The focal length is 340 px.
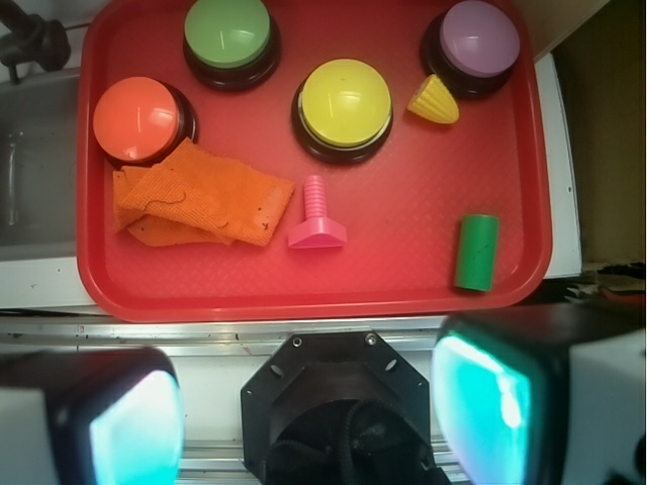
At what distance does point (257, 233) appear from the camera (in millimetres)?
289

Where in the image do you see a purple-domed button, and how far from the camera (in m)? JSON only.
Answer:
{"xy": [472, 42], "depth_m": 0.276}

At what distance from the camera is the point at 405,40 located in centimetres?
31.5

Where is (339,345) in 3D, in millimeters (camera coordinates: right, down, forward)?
(27, 84, 286)

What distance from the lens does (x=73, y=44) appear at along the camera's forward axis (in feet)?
1.022

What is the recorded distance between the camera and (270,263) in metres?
0.307

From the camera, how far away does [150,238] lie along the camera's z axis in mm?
296

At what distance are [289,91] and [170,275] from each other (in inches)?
8.11

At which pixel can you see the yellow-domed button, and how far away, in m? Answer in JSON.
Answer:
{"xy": [343, 106], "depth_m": 0.276}

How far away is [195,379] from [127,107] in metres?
0.248

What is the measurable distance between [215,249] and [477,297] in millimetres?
241

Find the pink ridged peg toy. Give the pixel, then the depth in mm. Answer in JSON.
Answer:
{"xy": [315, 214], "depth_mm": 283}

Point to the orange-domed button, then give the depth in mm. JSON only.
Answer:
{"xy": [140, 120], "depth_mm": 274}

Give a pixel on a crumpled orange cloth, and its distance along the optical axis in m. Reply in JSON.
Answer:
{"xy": [197, 205], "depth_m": 0.276}

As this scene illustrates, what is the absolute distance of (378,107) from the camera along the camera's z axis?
0.277 metres

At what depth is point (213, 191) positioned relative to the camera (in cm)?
28.4

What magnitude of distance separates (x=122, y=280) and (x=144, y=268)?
23mm

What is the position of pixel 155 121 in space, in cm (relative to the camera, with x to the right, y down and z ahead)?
(-12.8, -10.6, 27.5)

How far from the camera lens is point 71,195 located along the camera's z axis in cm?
31.5

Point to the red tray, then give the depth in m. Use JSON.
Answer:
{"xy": [404, 274], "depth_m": 0.306}
